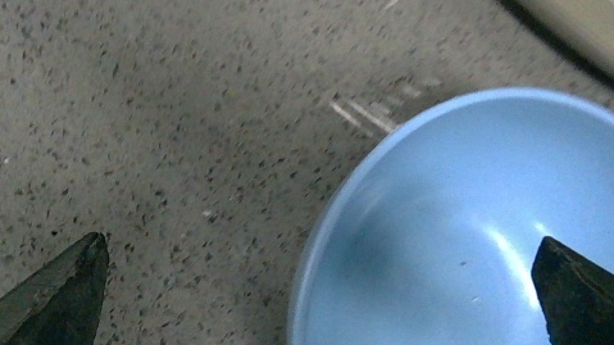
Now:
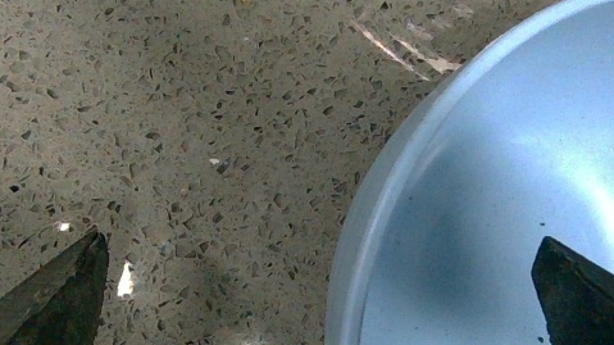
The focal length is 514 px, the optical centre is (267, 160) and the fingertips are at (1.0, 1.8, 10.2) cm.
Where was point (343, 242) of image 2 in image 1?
[299, 270]
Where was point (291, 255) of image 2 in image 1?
[265, 287]
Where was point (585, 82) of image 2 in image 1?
[487, 155]
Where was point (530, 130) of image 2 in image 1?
[445, 189]
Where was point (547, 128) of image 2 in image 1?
[459, 187]
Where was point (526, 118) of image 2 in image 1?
[440, 180]
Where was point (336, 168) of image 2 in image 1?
[300, 218]
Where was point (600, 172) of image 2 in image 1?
[502, 223]
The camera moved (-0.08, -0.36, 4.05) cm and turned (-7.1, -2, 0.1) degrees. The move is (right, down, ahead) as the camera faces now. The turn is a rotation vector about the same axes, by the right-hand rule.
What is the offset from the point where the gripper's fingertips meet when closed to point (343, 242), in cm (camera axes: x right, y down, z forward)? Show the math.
In image 1: (299, 270)
Lens distortion: small
With the camera's turn undone = (299, 270) rotated by (7.1, 2, -0.1) degrees = (316, 205)
Disparity in y = 205 - 242 = -37 px
Pixels from centre = 205 - 160 = 45 px
Depth = (focal length * move down - pixels from centre * move ahead) / disparity = (514 * (-0.36) - 45 * 4.05) / (-37) = (-185.04 - 182.25) / (-37) = -367.29 / (-37) = 9.9 cm
Right of the camera = (x - centre x) * depth / focal length = (343 - 267) * 9.9 / 514 = 1.5 cm
Down from the camera = (y - centre y) * depth / focal length = (242 - 160) * 9.9 / 514 = 1.6 cm
From the fingertips = (right, down, depth) - fingertips = (1.5, 1.6, 9.9) - (1.0, 1.8, 10.2) = (0.5, -0.2, -0.3) cm
Between the fingers? yes
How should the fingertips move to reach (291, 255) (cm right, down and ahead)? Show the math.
In image 1: (265, 287)
Lens distortion: small
With the camera's turn undone = (265, 287) rotated by (7.1, 2, -0.1) degrees = (283, 221)
Disparity in y = 221 - 255 = -34 px
Pixels from centre = 221 - 160 = 61 px
Depth = (focal length * move down - pixels from centre * move ahead) / disparity = (514 * (-0.36) - 61 * 4.05) / (-34) = (-185.04 - 247.05) / (-34) = -432.09 / (-34) = 12.7 cm
Right of the camera = (x - centre x) * depth / focal length = (291 - 267) * 12.7 / 514 = 0.6 cm
Down from the camera = (y - centre y) * depth / focal length = (255 - 160) * 12.7 / 514 = 2.3 cm
From the fingertips = (right, down, depth) - fingertips = (0.6, 2.3, 12.7) - (1.0, 1.8, 10.2) = (-0.4, 0.5, 2.5) cm
Between the fingers? no
